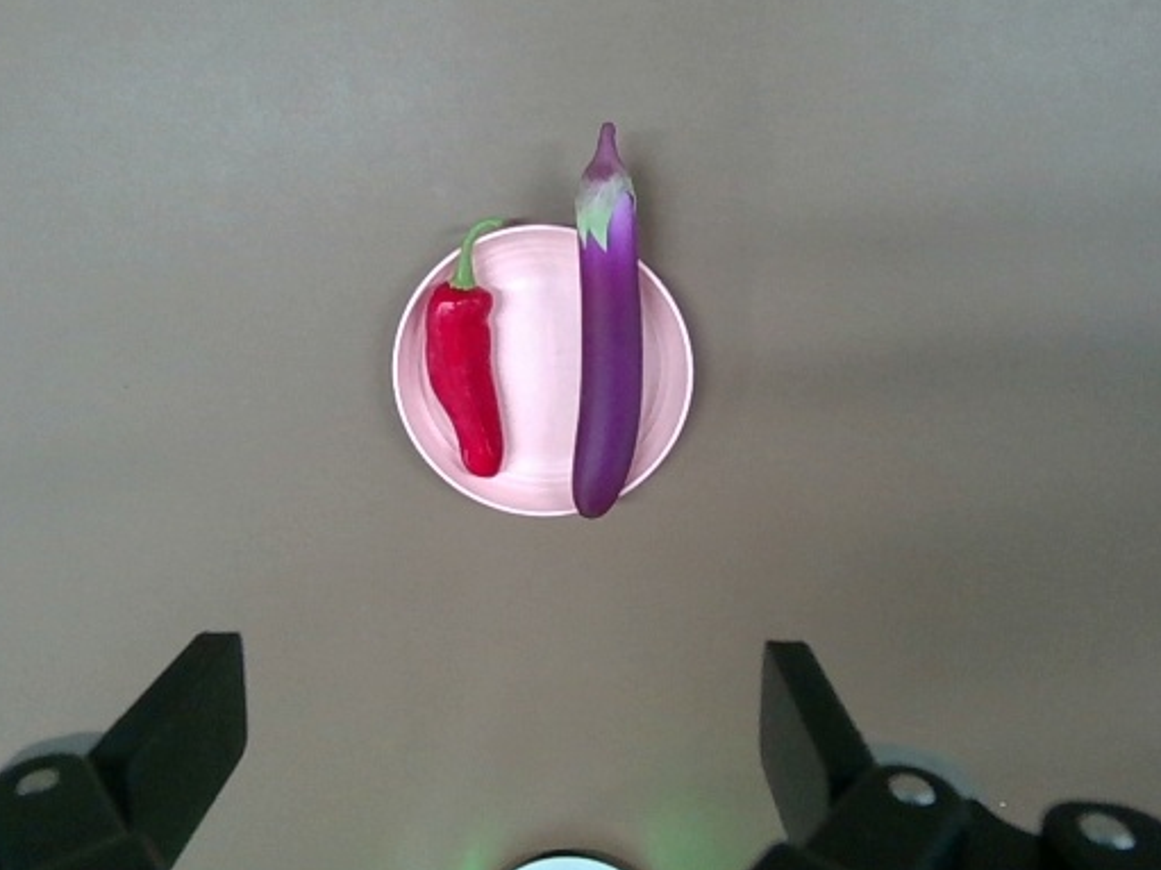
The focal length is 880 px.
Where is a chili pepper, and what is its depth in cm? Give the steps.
Pixel: (457, 314)
Edges: (462, 244), (465, 464)
Span in pixels = √((465 - 462)² + (464 - 244)²) = 220 px
True span ≈ 14.9 cm
Depth = focal length · true span / span in pixels = 880 · 14.9 / 220 = 59.6 cm
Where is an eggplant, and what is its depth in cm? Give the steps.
Pixel: (610, 396)
Edges: (607, 510), (610, 124)
Span in pixels = √((610 - 607)² + (510 - 124)²) = 386 px
True span ≈ 24.5 cm
Depth = focal length · true span / span in pixels = 880 · 24.5 / 386 = 55.9 cm
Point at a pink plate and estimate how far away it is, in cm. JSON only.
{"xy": [530, 260], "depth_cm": 58.5}
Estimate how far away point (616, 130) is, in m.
0.569
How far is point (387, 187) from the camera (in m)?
0.583
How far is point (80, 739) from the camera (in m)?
0.680
